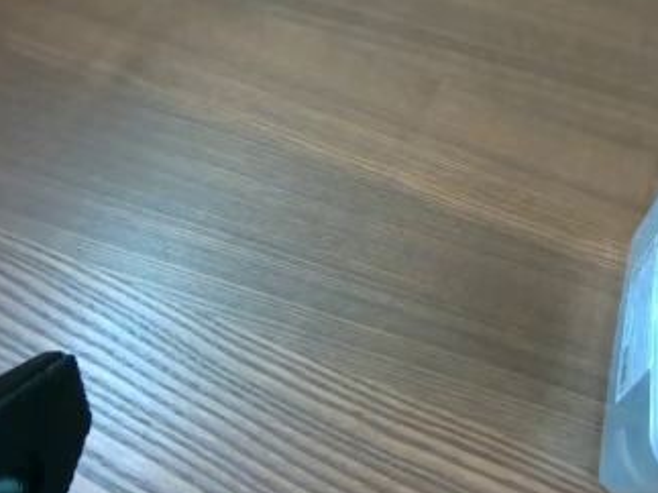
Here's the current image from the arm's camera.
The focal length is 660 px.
1. Relative to my gripper, is the white label at [640, 355] on the left or the right?
Right
2. How far ahead of the fingertips, along the approach axis, is the white label at [640, 355]?
163 mm
